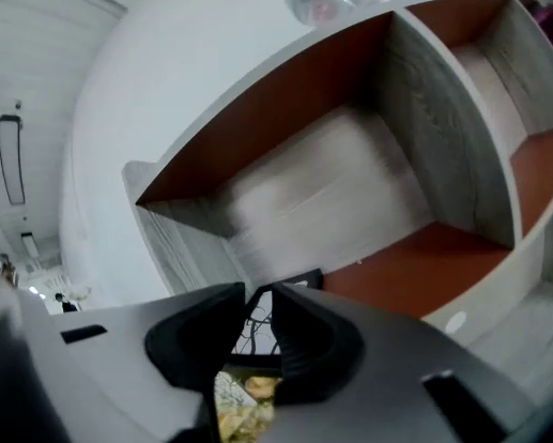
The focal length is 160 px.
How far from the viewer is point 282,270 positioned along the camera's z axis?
9.75 inches

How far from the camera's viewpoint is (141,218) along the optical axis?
0.143 m

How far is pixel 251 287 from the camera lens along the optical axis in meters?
0.267

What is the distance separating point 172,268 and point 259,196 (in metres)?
0.151

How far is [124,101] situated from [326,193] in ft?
2.050

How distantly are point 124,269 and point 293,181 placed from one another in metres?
0.634

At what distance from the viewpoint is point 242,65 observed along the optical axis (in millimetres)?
192

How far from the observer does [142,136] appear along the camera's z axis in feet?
0.914

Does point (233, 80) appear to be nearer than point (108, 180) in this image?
Yes

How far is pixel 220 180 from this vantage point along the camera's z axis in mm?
231

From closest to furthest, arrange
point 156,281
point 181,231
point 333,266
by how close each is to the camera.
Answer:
point 181,231
point 333,266
point 156,281

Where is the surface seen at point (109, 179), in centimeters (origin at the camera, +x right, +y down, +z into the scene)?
(-55.0, -13.0, 35.8)

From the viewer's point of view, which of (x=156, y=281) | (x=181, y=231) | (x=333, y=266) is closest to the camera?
(x=181, y=231)

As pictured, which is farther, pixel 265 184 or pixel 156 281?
pixel 156 281

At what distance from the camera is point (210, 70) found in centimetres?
20.6

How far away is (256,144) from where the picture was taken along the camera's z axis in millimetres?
179

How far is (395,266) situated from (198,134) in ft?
0.786

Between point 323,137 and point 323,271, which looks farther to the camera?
point 323,271

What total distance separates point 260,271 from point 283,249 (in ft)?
0.189

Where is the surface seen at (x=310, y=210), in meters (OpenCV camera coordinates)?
(0.047, -0.015, 0.218)

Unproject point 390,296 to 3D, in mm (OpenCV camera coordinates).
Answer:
(109, 72, 133)

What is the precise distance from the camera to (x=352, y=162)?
0.627 ft

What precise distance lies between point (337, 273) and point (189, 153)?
0.234 m
